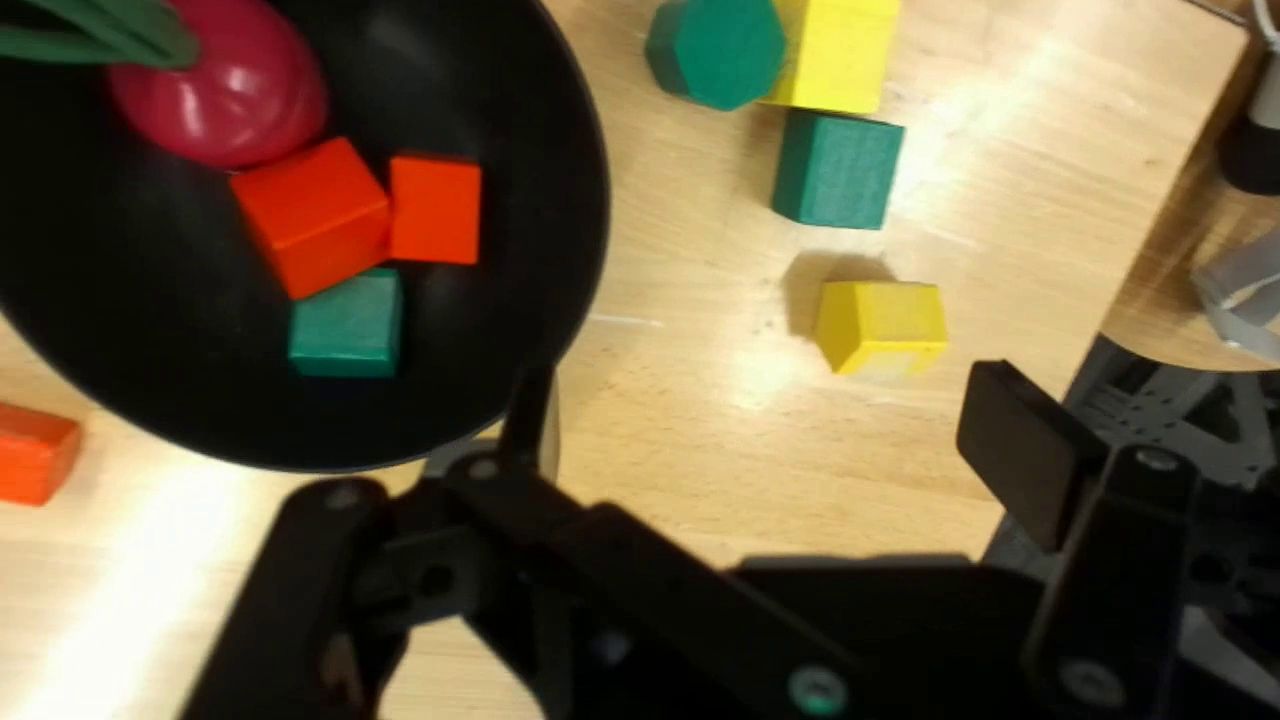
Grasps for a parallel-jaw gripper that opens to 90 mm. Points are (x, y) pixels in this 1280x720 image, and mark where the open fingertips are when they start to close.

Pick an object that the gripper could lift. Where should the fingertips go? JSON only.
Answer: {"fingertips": [[814, 381], [922, 256]]}

